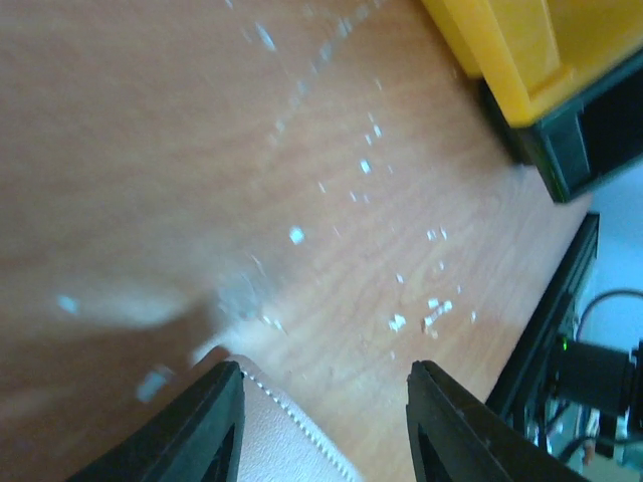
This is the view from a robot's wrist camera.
depth at the card holder at (x=276, y=442)	10.9 centimetres.
the surface at (x=189, y=431) z distance from camera	6.3 centimetres.
the surface at (x=115, y=84) range from camera	7.8 centimetres.
the surface at (x=22, y=166) vs the surface at (x=184, y=292) closest	The surface at (x=22, y=166).
straight-line distance the card holder at (x=276, y=442) to the surface at (x=115, y=84)	9.7 centimetres.
the surface at (x=142, y=329) range from camera	8.7 centimetres.
distance between the surface at (x=183, y=248) and the surface at (x=189, y=431)	4.3 centimetres.
depth at the surface at (x=202, y=130)	9.3 centimetres.
